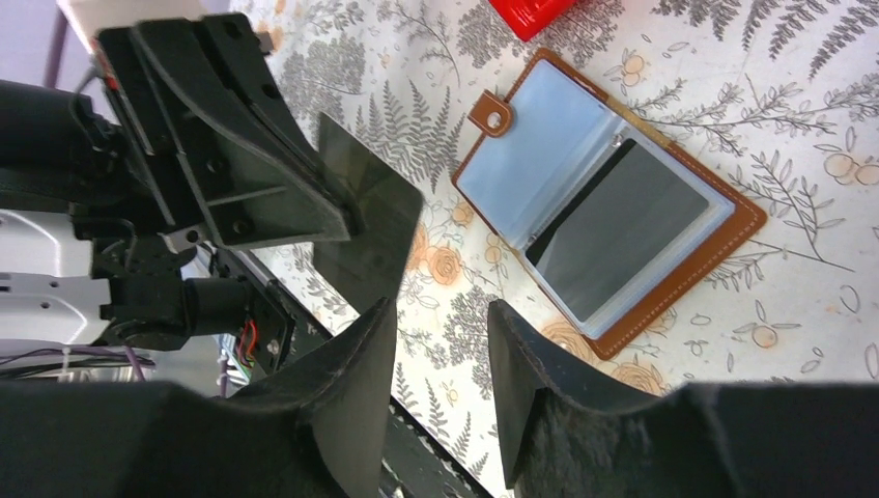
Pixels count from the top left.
The width across the dark rectangle at x=635, y=204 works out to 5cm.
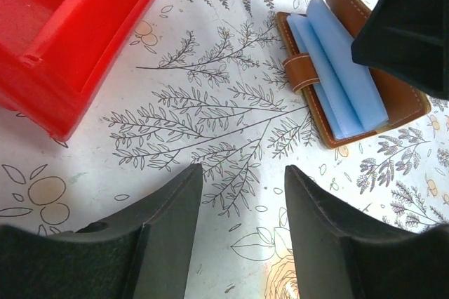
The width across the short brown strap works out to 2cm.
